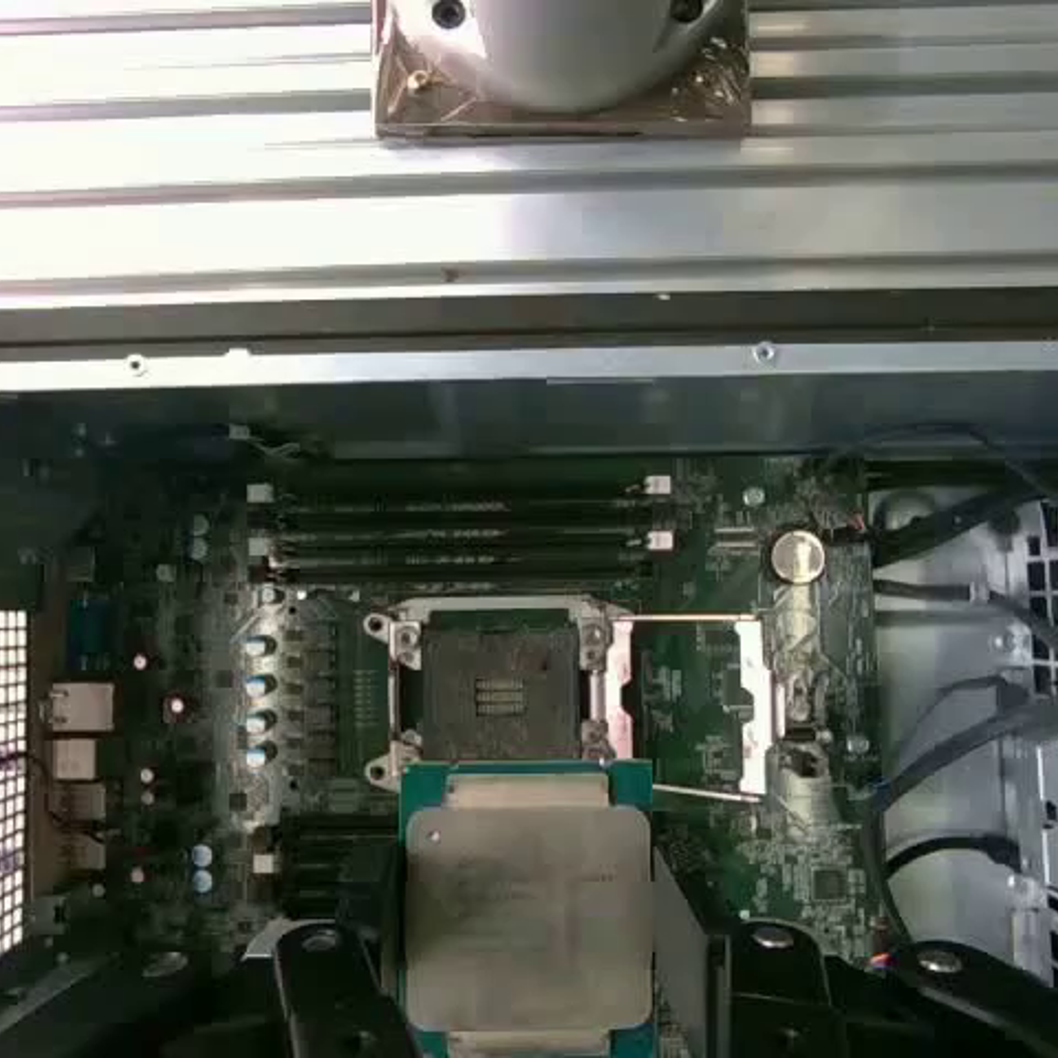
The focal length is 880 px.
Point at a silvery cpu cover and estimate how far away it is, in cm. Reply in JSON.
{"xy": [468, 67], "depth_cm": 34.9}
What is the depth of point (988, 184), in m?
0.356
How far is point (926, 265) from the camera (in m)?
0.349
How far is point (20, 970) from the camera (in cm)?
28.4
